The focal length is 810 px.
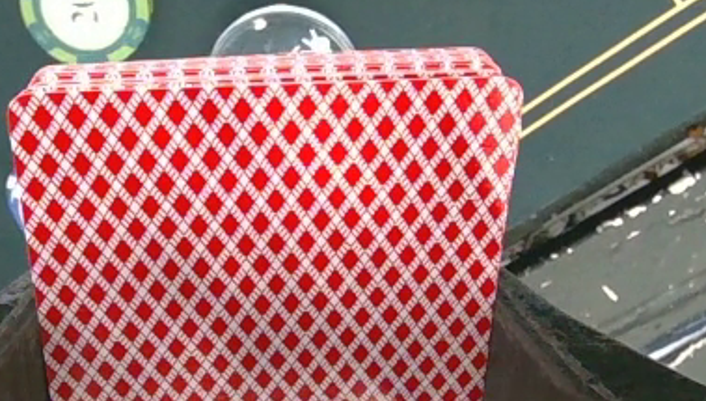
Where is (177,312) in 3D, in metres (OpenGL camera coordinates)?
(-0.023, -0.015, -0.106)

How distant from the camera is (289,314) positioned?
10.9cm

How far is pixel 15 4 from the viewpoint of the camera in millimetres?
246

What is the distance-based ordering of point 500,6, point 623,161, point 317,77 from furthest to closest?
point 623,161 > point 500,6 > point 317,77

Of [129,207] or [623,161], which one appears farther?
[623,161]

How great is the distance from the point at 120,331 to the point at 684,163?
9.48 inches

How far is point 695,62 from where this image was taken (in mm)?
265

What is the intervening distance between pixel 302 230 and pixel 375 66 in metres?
0.023

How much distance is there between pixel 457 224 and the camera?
0.354ft

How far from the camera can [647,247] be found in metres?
0.306

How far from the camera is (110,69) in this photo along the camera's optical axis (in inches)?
3.95

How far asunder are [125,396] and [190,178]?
3.3cm

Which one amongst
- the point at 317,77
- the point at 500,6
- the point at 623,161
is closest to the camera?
the point at 317,77

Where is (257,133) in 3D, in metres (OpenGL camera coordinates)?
(-0.012, 0.008, -0.098)

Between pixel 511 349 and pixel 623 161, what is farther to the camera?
pixel 623 161

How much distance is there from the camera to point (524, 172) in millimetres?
285

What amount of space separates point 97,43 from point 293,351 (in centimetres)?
16.8

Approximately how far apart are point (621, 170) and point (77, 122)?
23.4 cm

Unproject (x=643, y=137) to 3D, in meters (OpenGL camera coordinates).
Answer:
(0.097, 0.022, -0.278)

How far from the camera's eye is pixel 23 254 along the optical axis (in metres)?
0.297

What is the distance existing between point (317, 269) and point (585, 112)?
189mm

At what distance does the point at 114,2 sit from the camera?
0.240 meters

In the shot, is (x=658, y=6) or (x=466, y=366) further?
(x=658, y=6)
